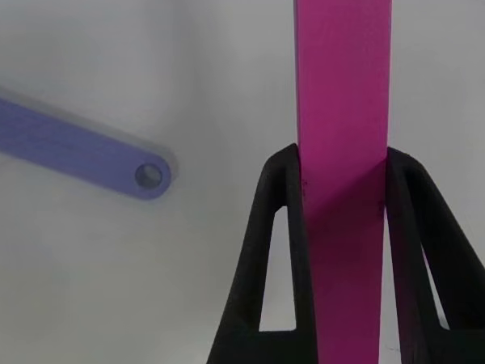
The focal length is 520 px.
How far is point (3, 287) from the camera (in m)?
0.186
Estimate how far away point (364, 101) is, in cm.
11.6
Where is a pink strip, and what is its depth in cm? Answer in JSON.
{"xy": [343, 62], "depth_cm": 11.3}
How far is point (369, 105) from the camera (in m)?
0.116
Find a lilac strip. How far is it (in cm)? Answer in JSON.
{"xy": [44, 141], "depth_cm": 18.6}
